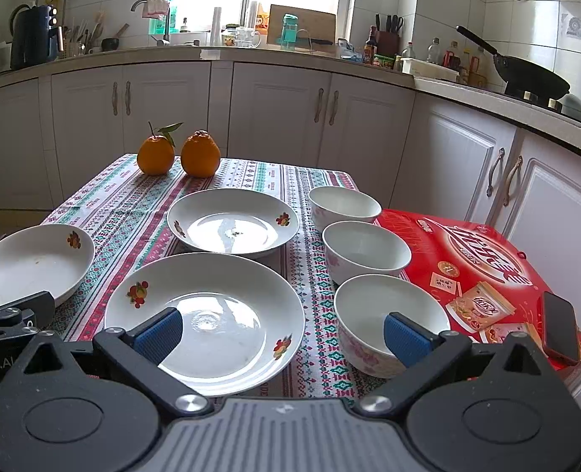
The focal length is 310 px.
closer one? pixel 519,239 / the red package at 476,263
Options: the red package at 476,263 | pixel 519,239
the red package at 476,263
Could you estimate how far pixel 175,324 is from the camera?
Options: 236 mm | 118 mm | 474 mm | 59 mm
118 mm
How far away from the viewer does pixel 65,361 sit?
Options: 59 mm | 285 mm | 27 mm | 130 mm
59 mm
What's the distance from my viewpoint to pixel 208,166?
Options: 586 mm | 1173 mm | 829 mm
586 mm
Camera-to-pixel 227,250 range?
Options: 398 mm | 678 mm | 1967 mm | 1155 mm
398 mm
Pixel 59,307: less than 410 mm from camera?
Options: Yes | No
Yes
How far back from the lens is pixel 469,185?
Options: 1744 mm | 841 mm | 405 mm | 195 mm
841 mm
